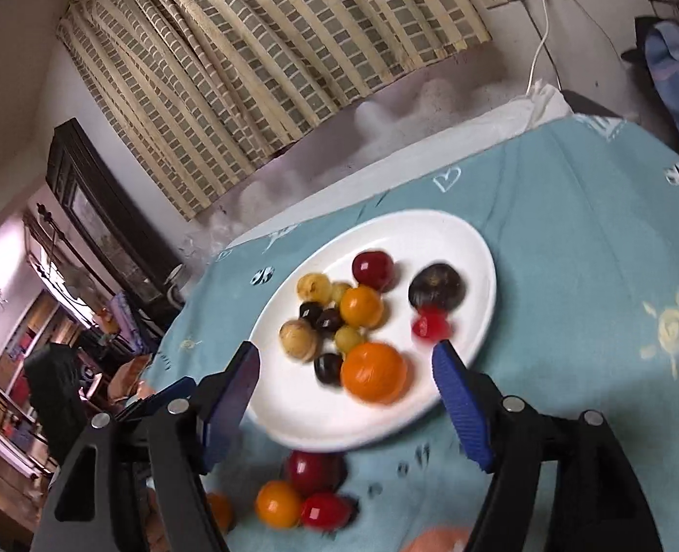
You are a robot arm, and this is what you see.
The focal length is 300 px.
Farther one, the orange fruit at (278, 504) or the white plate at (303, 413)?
The white plate

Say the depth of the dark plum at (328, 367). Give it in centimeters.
~23.2 centimeters

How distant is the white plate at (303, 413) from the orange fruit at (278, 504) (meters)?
~0.088 meters

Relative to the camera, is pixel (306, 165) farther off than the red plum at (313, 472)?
Yes

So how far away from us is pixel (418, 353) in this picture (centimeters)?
~21.8 centimeters

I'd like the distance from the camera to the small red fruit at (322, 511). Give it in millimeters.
~144 millimeters

